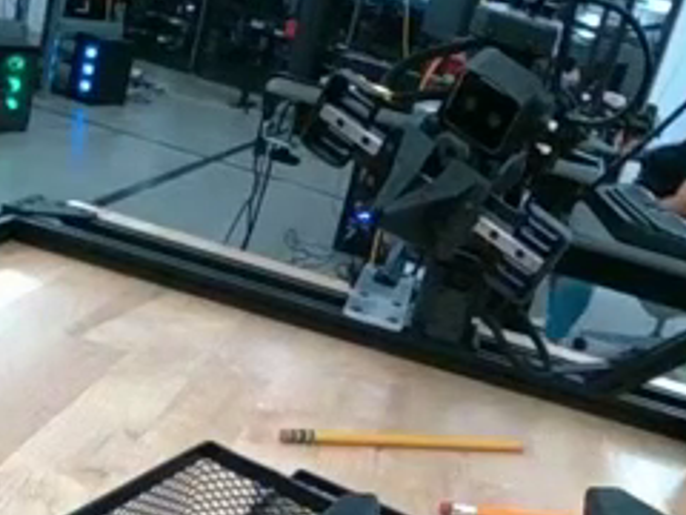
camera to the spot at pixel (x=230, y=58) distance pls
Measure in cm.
About 528.5 centimetres

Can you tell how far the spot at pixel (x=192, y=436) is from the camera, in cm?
About 51.9 centimetres

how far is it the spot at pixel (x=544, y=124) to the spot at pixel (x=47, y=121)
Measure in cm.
About 507.8 centimetres

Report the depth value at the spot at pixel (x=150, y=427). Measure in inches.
About 20.4 inches

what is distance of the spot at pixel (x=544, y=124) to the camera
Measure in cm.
About 58.8 centimetres

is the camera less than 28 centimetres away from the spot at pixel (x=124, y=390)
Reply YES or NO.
NO

